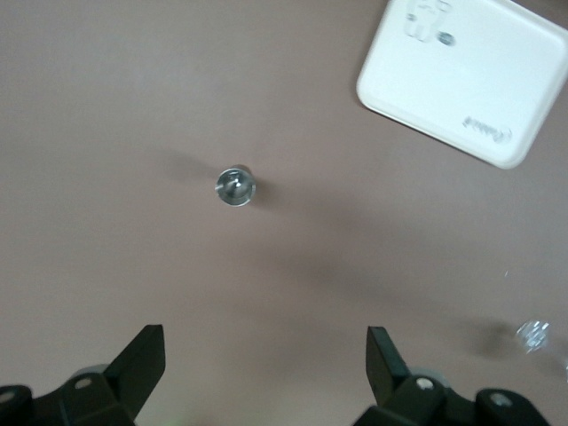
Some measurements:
Estimate the camera's range to the tray at 461,80. Report lengths in inches. A rough figure will do.
Answer: About 21 inches.
For the log: distance between point 418,33 and the tray at 461,80? Report lengths in inches. A rough figure will do.
Answer: About 4 inches.
Is the jigger at 234,185 out past 8 inches from the camera? Return a boolean.
Answer: True
Give an estimate of the distance between the jigger at 234,185 and point 489,51. Report lengths in inches. A rough figure will do.
Answer: About 18 inches.
Point 489,51 is how far from the camera? Report lengths in inches. A rough figure will do.
Answer: About 21 inches.
What's the distance to point 51,308 from the camera position? Report lengths in inches. A rough figure will do.
Answer: About 22 inches.
